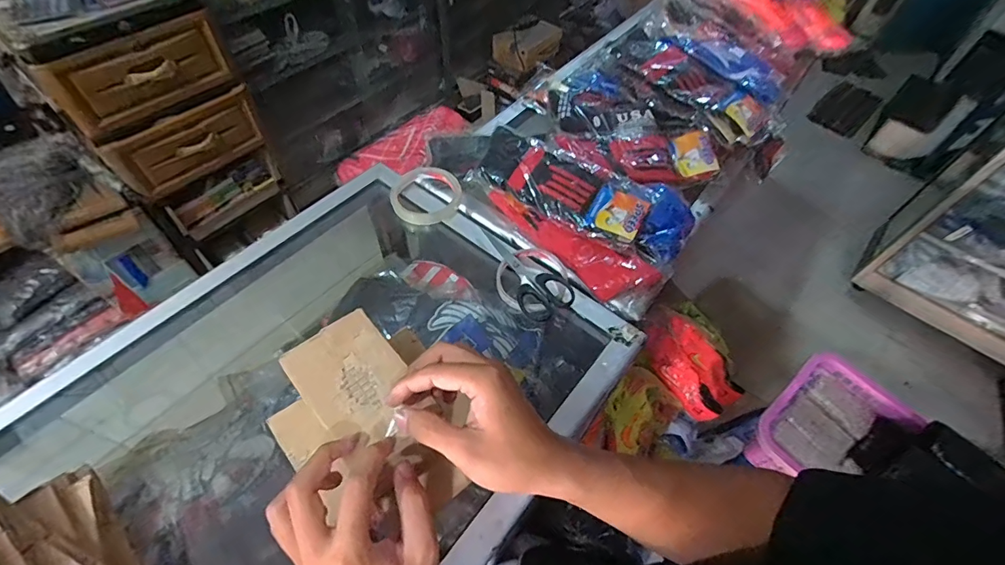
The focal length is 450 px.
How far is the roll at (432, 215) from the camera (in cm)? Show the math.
Edge pixels: (389, 195), (463, 195)
Real size ≈ 10.1 cm
Size in pixels = 463 − 389 = 74 px
Depth = focal length × real size ÷ size in pixels = 450 × 10.1 ÷ 74 = 61.4 cm
